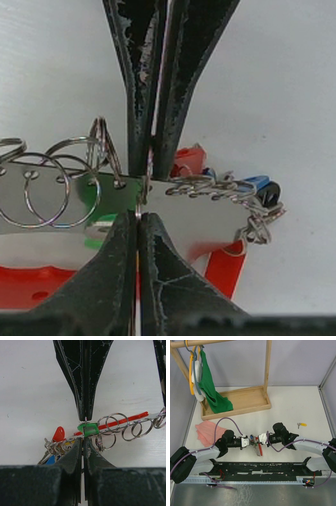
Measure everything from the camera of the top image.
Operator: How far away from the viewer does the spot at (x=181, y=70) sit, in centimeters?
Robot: It's 13.7 cm away.
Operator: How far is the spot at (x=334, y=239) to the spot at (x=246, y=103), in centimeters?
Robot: Estimated: 8.8 cm.
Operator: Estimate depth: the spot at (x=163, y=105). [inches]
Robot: Its depth is about 5.7 in.
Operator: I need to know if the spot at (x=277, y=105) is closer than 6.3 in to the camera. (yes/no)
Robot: No.
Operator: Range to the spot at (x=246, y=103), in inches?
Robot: It's about 11.0 in away.
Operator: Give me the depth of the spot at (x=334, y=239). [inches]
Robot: Roughly 10.9 in.
